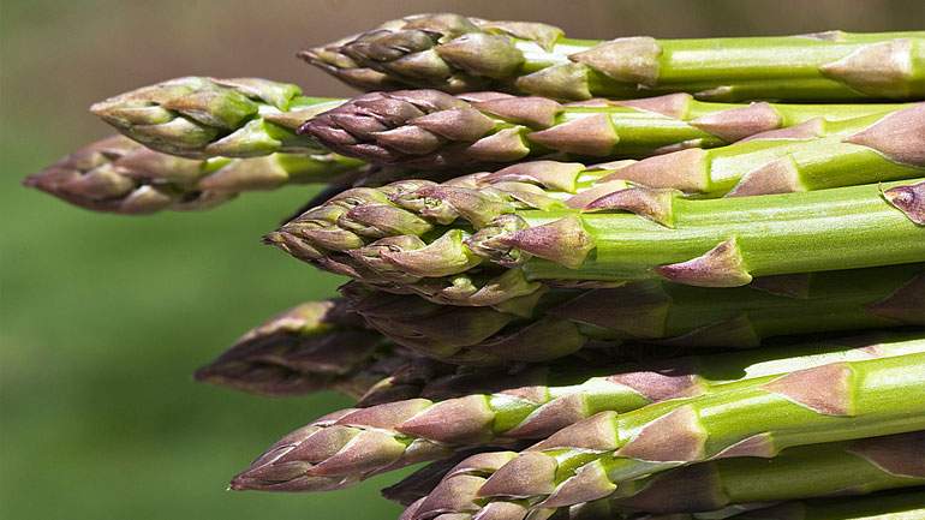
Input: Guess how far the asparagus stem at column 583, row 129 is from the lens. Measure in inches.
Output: Somewhere near 11.6 inches.
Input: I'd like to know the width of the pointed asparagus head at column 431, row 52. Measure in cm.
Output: My estimate is 1.1 centimetres.
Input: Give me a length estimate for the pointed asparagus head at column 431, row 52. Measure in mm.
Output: That's around 42 millimetres.
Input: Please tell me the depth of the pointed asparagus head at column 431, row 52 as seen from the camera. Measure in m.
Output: Somewhere near 0.307 metres.
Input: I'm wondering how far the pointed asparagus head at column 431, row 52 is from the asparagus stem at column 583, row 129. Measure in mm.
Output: They're about 29 millimetres apart.
